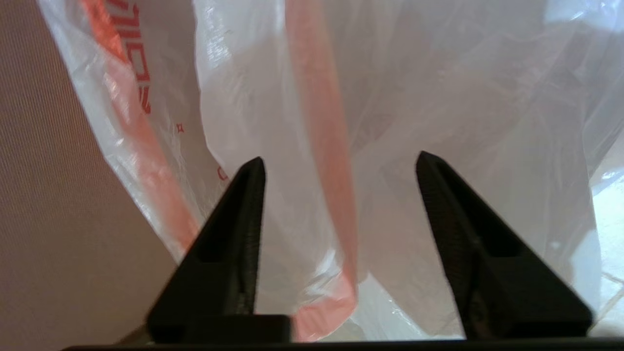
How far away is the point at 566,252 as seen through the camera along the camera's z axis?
238mm

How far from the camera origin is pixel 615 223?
0.218 m

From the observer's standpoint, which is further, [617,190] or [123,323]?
[123,323]

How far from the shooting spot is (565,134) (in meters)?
0.204

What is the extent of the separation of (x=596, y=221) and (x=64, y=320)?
381mm

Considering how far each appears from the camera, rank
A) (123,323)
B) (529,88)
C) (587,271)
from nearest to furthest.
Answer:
1. (529,88)
2. (587,271)
3. (123,323)

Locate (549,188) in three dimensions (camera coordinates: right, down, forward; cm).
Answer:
(17.3, 0.7, 22.7)

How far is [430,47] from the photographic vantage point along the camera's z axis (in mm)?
175

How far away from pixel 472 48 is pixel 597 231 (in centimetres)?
16.7

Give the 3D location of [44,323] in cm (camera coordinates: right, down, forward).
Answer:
(-17.6, 9.7, 21.1)

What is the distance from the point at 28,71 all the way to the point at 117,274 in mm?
157

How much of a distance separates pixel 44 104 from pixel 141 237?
12.3cm

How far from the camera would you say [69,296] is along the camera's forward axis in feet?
0.716

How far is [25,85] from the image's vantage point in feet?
0.498

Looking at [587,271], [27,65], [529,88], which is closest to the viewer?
[27,65]

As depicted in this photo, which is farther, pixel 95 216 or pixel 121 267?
pixel 121 267

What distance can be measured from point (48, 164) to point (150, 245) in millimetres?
109

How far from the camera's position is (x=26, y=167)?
16.7cm

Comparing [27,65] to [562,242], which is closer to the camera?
[27,65]

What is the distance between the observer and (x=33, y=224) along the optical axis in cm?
18.0

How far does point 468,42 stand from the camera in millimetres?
170

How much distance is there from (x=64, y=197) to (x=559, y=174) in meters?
0.324

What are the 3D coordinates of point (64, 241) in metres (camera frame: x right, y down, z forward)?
(-0.155, 0.039, 0.200)
